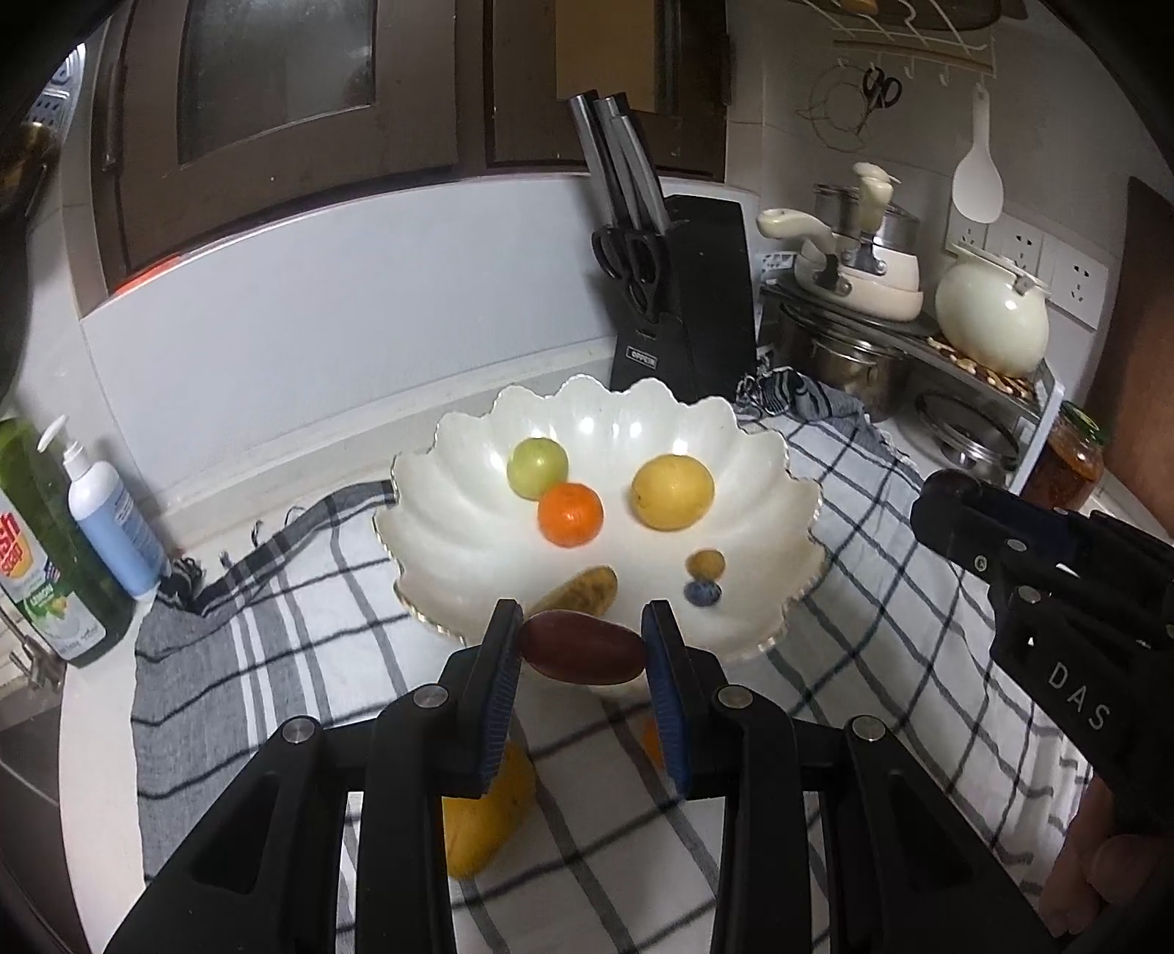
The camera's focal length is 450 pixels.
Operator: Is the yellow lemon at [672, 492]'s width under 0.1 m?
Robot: yes
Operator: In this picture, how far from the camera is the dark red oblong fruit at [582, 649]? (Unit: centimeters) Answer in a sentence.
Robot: The z-distance from the camera to the dark red oblong fruit at [582, 649] is 10.5 cm.
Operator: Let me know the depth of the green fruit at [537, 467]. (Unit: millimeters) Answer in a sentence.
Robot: The green fruit at [537, 467] appears at a camera distance of 337 mm.
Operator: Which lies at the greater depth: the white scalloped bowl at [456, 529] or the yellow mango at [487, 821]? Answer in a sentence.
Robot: Of the white scalloped bowl at [456, 529] and the yellow mango at [487, 821], the one farther from the camera is the white scalloped bowl.
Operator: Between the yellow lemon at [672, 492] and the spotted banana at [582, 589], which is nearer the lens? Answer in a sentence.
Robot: Looking at the spotted banana at [582, 589] and the yellow lemon at [672, 492], the camera sits closer to the spotted banana.
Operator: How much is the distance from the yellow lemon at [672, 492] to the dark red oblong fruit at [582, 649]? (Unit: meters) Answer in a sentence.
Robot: The distance of the yellow lemon at [672, 492] from the dark red oblong fruit at [582, 649] is about 0.210 m.
